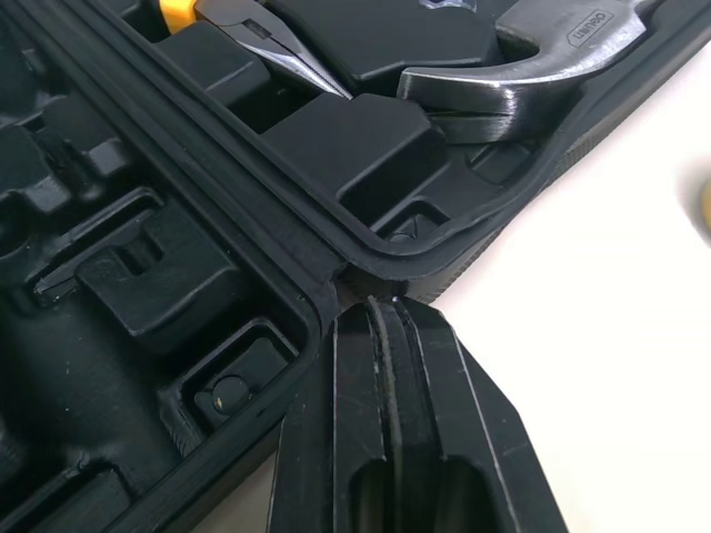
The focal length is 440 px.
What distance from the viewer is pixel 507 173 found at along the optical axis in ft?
0.41

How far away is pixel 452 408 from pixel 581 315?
76mm

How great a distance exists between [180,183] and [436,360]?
80 mm

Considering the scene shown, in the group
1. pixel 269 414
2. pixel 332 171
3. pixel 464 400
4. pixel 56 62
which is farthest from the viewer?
pixel 56 62

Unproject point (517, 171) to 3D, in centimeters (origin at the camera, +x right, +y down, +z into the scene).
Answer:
(4.5, -2.7, 12.0)

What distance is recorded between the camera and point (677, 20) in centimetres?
12.8

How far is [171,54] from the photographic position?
0.432ft

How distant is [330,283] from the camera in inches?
3.65

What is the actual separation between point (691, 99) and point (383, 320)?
150 mm

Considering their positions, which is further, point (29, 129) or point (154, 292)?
point (29, 129)

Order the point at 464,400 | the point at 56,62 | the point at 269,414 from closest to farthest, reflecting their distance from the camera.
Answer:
the point at 464,400
the point at 269,414
the point at 56,62

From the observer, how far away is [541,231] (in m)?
0.13

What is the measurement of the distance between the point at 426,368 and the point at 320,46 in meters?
0.11

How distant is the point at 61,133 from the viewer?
0.423 feet

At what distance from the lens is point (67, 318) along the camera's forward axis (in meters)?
0.11

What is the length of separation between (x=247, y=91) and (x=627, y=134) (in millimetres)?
125

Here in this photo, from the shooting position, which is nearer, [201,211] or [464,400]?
[464,400]

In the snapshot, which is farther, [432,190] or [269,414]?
[432,190]

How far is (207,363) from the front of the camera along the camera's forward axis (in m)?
0.11

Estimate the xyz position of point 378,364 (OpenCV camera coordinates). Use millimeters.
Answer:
(3, 15, 67)

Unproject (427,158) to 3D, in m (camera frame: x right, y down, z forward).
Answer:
(0.020, -0.031, 0.120)

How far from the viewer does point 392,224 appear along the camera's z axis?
11.7 centimetres
